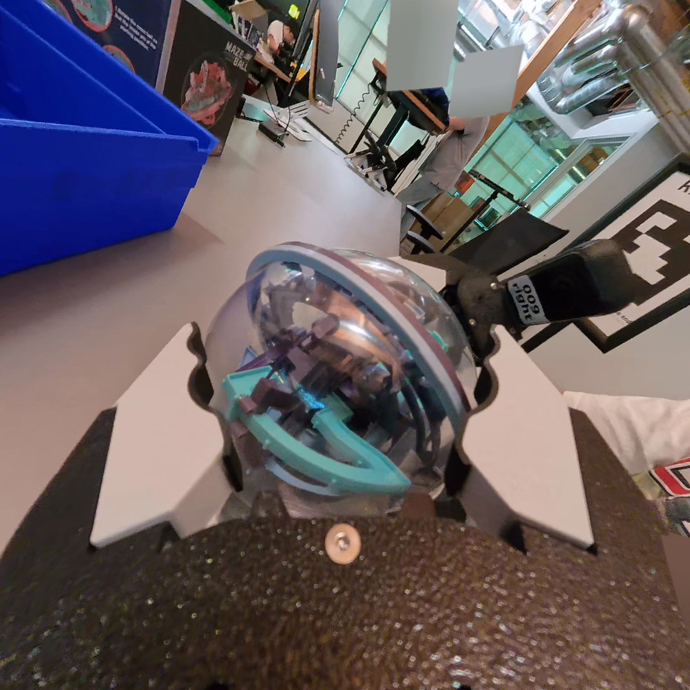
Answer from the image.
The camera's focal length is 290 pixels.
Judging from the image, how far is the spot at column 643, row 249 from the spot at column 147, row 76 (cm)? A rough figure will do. 83
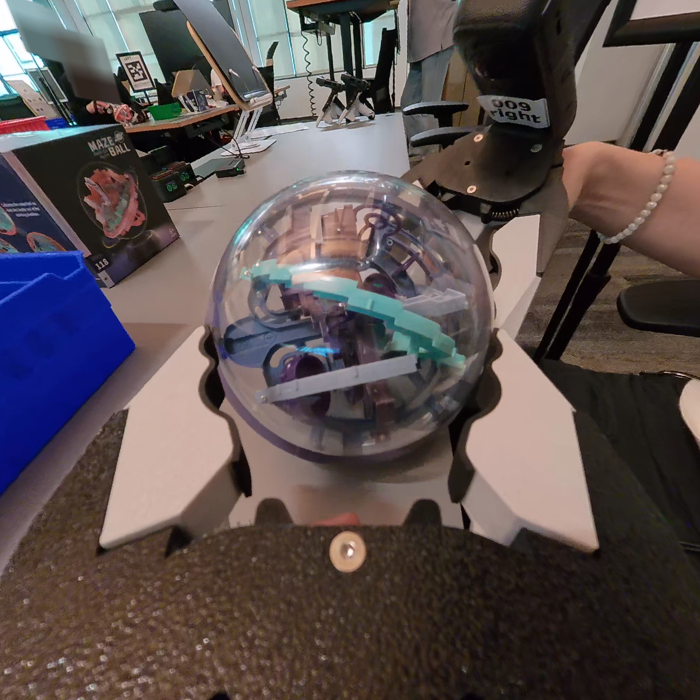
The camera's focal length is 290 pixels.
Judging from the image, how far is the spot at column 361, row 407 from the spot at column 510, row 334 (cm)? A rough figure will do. 11
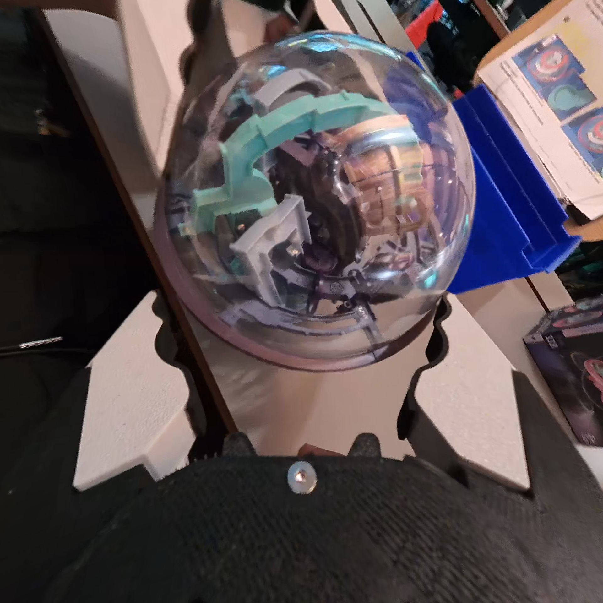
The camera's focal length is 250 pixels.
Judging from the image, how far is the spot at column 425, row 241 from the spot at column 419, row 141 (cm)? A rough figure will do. 4
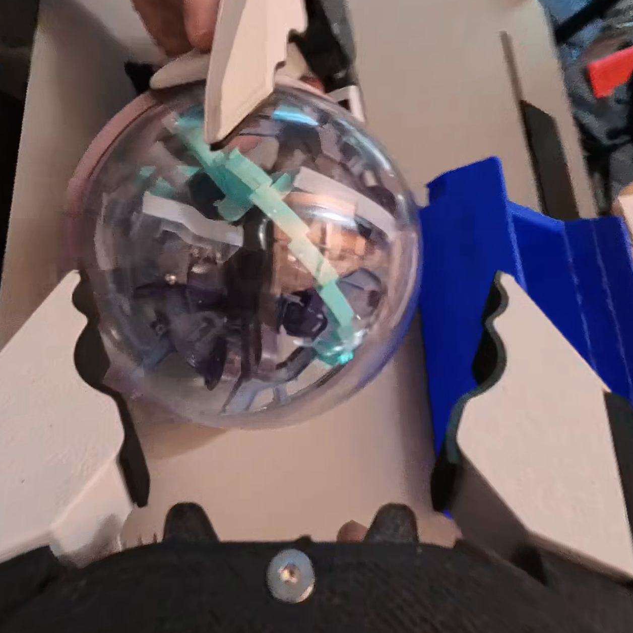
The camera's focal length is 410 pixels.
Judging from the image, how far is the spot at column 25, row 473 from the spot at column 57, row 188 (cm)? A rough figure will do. 21
